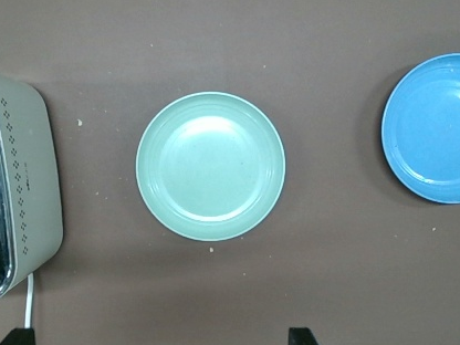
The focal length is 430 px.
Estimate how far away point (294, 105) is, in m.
0.584
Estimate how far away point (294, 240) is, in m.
0.598
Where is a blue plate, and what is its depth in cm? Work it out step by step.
Position in the image: (456, 128)
Opposite edges: (456, 53), (456, 202)
Apparent size = 202 − 53 = 149 px
Actual size ≈ 19.7 cm
Depth = focal length × actual size / apparent size = 430 × 19.7 / 149 = 56.9 cm
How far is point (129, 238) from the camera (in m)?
0.603
